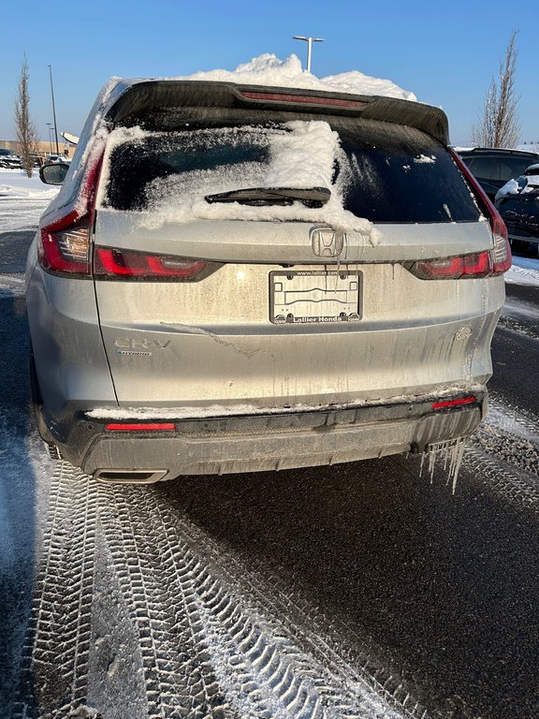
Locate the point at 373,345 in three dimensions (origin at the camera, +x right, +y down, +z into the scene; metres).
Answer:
(0.40, -0.05, 2.31)

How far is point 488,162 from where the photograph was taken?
13.6 meters

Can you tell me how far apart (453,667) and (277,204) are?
5.52 feet

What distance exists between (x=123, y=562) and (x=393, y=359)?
1.35m

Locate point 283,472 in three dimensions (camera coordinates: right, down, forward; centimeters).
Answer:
(7, 61, 322)

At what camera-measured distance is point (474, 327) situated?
2523 millimetres

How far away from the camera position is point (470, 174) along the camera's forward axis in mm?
2744

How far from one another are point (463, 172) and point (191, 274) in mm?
1452

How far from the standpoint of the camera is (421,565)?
8.05 feet

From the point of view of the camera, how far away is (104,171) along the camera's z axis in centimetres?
217

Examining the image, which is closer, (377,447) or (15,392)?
(377,447)

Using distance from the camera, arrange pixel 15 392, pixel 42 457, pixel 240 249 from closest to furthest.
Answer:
pixel 240 249 < pixel 42 457 < pixel 15 392

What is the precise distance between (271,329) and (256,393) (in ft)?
0.83

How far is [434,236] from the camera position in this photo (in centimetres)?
235

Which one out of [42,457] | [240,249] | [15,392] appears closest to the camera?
[240,249]

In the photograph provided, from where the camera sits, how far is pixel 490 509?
114 inches

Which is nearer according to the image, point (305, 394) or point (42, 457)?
point (305, 394)

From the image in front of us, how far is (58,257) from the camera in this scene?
2135 mm

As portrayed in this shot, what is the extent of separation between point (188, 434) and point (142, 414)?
0.18 meters

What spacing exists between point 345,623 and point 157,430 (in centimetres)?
96

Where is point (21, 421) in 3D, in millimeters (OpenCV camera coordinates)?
(-1524, 382, 3658)

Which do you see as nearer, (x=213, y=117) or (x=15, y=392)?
(x=213, y=117)

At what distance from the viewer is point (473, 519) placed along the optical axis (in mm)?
2809
